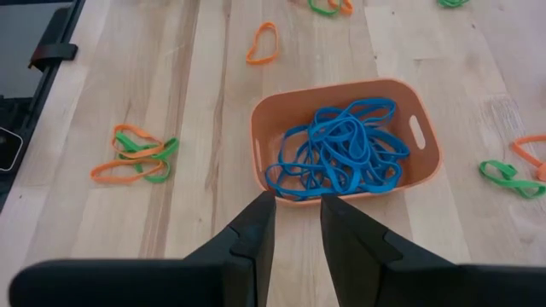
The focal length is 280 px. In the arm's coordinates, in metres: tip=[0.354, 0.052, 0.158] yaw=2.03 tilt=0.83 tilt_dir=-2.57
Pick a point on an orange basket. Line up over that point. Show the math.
Orange basket: at (426, 162)
Spot straight below the gripper: (306, 253)
Error right in the picture ≈ 0.107 m
Error up in the picture ≈ 0.069 m
Picture right, in the arm's axes = (cos(yaw), sin(yaw)) = (cos(2.03), sin(2.03)) = (-0.443, 0.896)
Picture up, in the arm's axes = (-sin(yaw), cos(yaw)) = (-0.896, -0.443)
Move = error right * picture right + error up * picture up = 0.107 * (-0.443, 0.896) + 0.069 * (-0.896, -0.443) = (-0.109, 0.065) m
Target = tip + move = (0.354, 0.052) + (-0.109, 0.065) = (0.245, 0.117) m
Distance to move = sqrt((-0.109)^2 + 0.065^2) = 0.127 m
Lined up already (within 0.02 m)? 0.127 >= 0.02, so no
